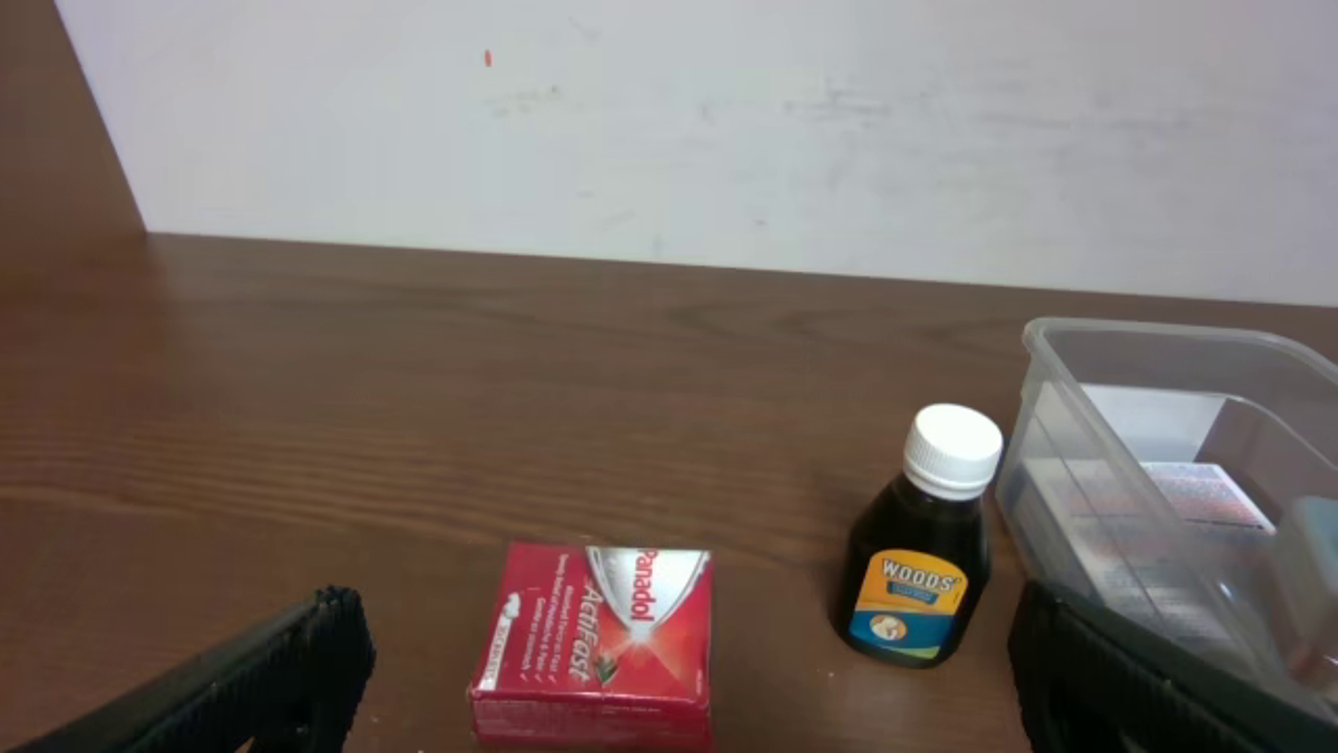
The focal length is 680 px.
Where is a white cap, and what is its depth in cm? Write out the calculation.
Position in the image: (954, 442)
Edge pixels: (937, 497), (966, 407)
Size in pixels = sqrt((966 - 937)^2 + (497 - 407)^2) = 95 px
True size ≈ 3.4 cm
Distance from the camera = focal length * true size / size in pixels = 680 * 3.4 / 95 = 24.3 cm
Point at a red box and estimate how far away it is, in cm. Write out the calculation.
Position in the image: (592, 678)
Edge pixels: (489, 643), (708, 648)
Size in pixels = sqrt((708 - 489)^2 + (648 - 643)^2) = 219 px
True size ≈ 8.0 cm
Distance from the camera = focal length * true size / size in pixels = 680 * 8.0 / 219 = 24.8 cm
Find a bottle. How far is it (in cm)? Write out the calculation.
Position in the image: (916, 553)
Edge pixels: (863, 514), (986, 555)
Size in pixels = sqrt((986 - 863)^2 + (555 - 514)^2) = 130 px
True size ≈ 4.6 cm
Distance from the camera = focal length * true size / size in pixels = 680 * 4.6 / 130 = 24.1 cm
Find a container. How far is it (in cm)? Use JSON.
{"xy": [1186, 561], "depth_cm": 23.8}
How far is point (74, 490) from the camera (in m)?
0.35
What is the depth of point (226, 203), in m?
0.63
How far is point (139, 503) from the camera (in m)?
0.35
